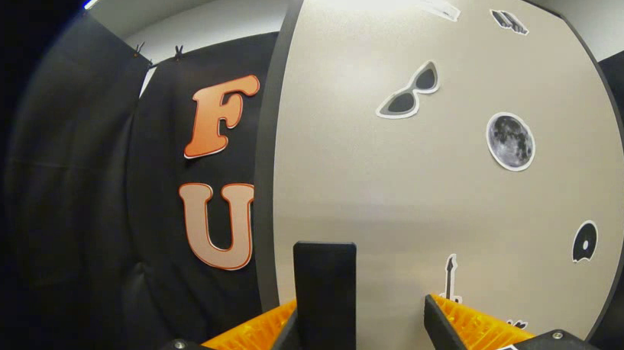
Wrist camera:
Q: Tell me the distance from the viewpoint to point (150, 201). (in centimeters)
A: 70.6 centimeters
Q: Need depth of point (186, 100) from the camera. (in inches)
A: 30.0 inches
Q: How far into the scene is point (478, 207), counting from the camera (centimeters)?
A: 14.1 centimeters
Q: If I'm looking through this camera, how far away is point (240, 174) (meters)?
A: 0.646 meters
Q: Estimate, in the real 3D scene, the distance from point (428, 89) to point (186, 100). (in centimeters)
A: 83.5 centimeters
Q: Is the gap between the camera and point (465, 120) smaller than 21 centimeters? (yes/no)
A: Yes
